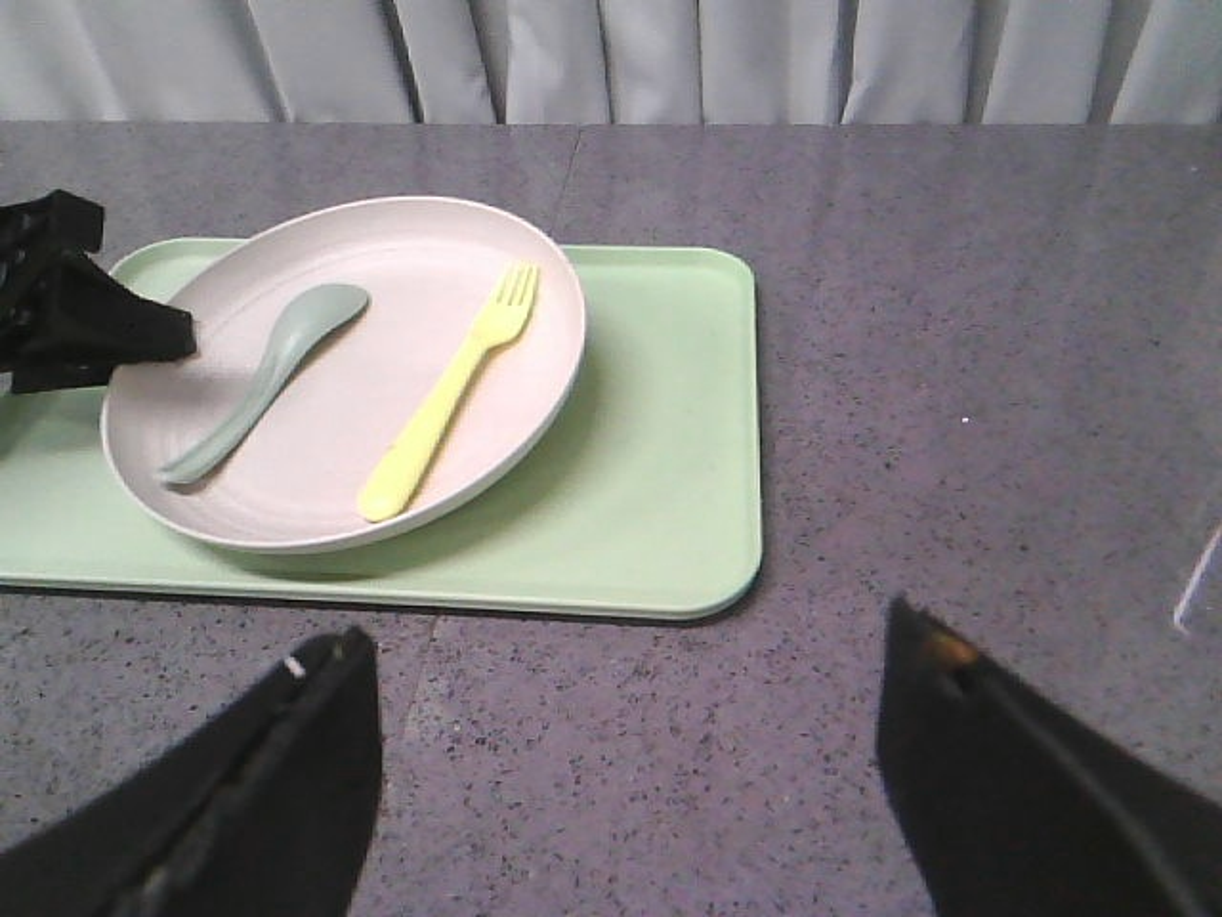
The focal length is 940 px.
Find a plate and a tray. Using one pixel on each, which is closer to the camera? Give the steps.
Plate: at (430, 256), depth: about 52.8 cm
Tray: at (625, 516), depth: about 40.9 cm
Compare the depths: 40.9 < 52.8
Answer: tray
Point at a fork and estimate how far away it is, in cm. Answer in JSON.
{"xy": [388, 488], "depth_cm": 42.2}
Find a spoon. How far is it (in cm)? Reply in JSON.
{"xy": [325, 306], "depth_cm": 51.5}
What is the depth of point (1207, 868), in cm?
6.4
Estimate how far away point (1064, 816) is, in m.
0.07
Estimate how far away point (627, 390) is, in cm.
47.3
